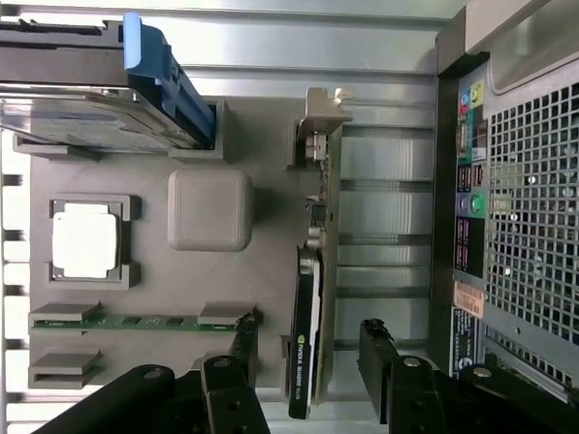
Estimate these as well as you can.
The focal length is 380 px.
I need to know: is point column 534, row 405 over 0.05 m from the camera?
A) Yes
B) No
A
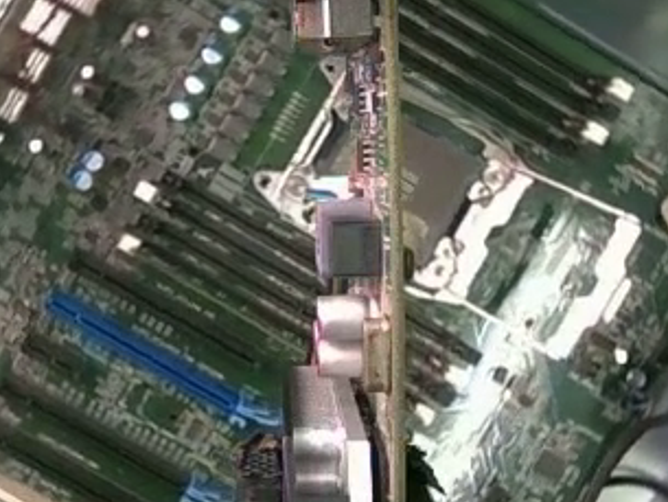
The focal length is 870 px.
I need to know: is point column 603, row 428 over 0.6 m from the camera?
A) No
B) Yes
A
